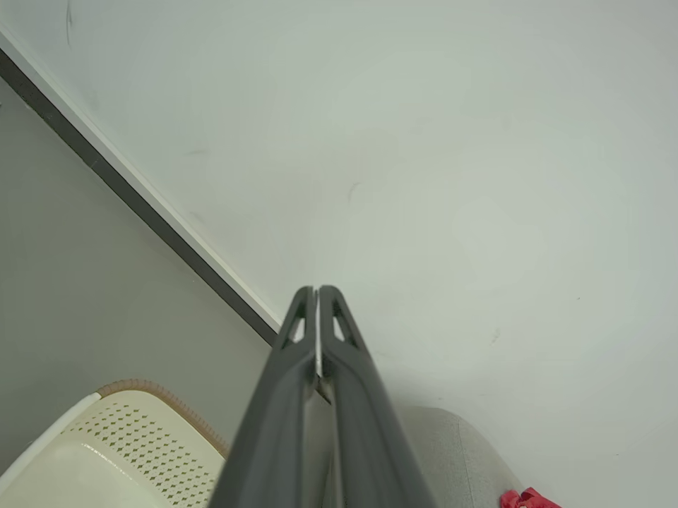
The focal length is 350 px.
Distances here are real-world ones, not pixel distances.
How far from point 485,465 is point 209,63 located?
31.49 inches

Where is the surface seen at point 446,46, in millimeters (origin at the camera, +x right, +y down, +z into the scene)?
(144, -280, 481)

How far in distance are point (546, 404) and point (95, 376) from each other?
925 millimetres

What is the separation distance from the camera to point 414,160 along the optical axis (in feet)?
1.839

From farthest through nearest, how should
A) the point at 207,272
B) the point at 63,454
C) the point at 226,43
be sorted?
the point at 207,272
the point at 226,43
the point at 63,454

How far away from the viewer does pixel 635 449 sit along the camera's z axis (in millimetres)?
862

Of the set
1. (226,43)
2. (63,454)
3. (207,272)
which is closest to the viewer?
(63,454)

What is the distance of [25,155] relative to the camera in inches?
19.92

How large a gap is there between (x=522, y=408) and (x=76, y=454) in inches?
35.15

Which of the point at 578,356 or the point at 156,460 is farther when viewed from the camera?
the point at 578,356

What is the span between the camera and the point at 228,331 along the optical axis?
2.319 feet

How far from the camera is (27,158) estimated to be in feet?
1.666

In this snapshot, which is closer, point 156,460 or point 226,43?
point 156,460

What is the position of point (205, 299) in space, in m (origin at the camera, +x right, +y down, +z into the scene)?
(-0.278, 0.094, 0.692)

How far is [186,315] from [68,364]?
0.733ft

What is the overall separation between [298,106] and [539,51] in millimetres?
335

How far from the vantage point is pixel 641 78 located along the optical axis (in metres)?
0.481

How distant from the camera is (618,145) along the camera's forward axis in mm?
526

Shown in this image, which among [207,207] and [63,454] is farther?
[207,207]

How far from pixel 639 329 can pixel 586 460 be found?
46.3cm

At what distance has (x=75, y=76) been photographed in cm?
52.5

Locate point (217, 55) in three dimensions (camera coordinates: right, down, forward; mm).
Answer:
(-180, -295, 502)

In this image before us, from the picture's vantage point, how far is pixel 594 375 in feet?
2.475
